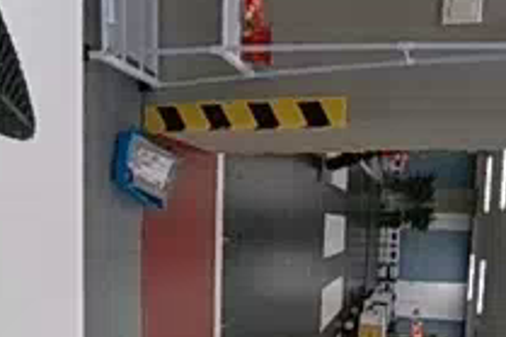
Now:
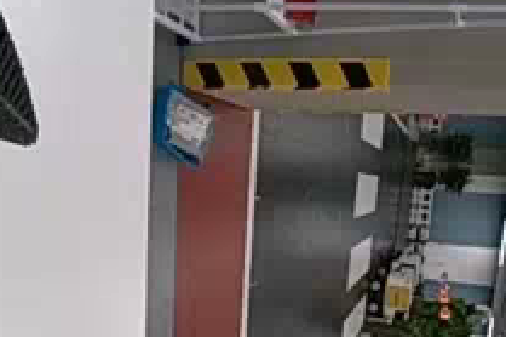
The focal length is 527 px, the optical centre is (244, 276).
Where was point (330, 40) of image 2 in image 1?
[287, 80]
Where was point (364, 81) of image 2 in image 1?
[322, 119]
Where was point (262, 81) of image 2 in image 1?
[223, 122]
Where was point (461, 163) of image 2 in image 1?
[424, 202]
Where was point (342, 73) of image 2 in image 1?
[300, 112]
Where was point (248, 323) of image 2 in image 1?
out of view
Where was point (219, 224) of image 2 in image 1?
[186, 266]
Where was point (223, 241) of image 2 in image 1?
[192, 283]
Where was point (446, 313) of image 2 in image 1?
out of view
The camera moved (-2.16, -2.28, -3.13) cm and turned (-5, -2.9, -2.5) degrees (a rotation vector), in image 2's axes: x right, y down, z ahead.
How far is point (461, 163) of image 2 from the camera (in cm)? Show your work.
Match in image 1: (424, 202)
Lens distortion: small
With the camera's turn undone = (424, 202) rotated by (5, 2.9, 2.5) degrees = (462, 161)
Parallax in y = 161 - 163 = -2 px, too small to triangulate
Depth ≈ 1323.2 cm
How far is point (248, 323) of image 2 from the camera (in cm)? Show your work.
Match in image 1: out of view, so can't triangulate
Depth ≈ 332.4 cm
